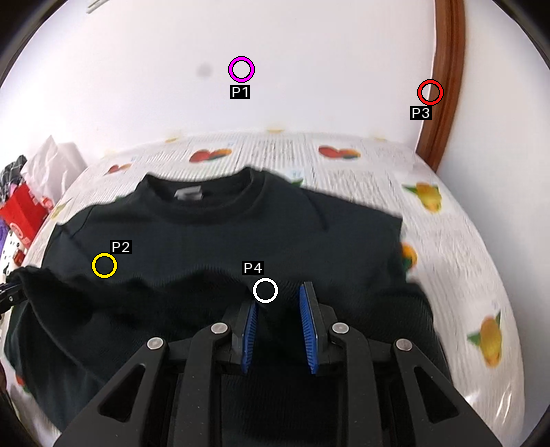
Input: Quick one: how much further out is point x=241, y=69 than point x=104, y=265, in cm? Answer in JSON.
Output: {"estimate_cm": 14.9}
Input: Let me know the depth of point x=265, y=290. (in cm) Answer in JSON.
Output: {"estimate_cm": 10.8}
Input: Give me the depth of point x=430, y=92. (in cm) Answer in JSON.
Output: {"estimate_cm": 32.1}
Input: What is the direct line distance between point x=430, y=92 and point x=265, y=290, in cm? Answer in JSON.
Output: {"estimate_cm": 56.0}
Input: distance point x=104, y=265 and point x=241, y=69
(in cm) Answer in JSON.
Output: {"estimate_cm": 42.2}
